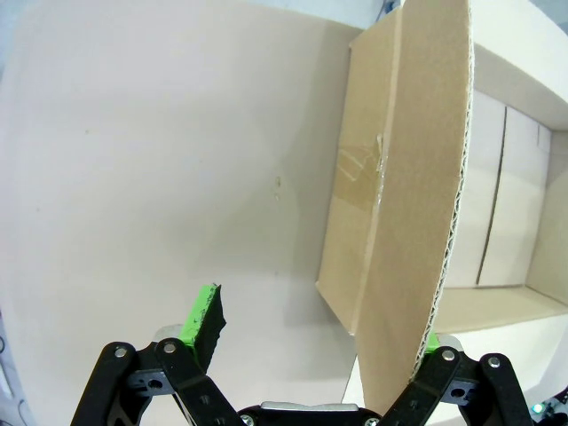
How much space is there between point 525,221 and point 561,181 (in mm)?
84

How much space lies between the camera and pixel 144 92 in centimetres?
26.4

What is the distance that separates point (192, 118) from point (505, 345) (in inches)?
15.60

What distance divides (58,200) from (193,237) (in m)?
0.147

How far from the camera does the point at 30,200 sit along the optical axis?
0.849ft

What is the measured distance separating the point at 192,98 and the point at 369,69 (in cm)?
15.8

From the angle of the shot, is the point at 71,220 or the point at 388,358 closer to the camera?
the point at 388,358

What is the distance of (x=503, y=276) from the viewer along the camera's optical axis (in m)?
0.374

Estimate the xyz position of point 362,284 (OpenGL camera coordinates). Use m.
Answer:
(0.053, -0.045, -0.210)

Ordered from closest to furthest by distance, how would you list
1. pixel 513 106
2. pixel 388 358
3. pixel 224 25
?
1. pixel 388 358
2. pixel 224 25
3. pixel 513 106

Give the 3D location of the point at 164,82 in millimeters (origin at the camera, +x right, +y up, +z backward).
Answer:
(-110, 124, -266)

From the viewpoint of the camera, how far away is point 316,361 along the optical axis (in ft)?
1.139

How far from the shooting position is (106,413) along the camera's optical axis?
0.070 m

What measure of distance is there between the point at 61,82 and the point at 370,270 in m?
0.323

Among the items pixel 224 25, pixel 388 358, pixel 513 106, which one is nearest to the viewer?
pixel 388 358

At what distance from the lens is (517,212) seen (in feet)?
1.182

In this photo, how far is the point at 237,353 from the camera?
1.075 ft

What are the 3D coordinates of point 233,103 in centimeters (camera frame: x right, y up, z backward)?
(-4.6, 10.5, -28.1)

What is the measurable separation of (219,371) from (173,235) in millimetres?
162

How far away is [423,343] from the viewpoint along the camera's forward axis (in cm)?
11.2

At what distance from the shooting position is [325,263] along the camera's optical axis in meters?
0.306

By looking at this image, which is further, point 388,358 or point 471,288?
point 471,288

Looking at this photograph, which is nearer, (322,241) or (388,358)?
(388,358)
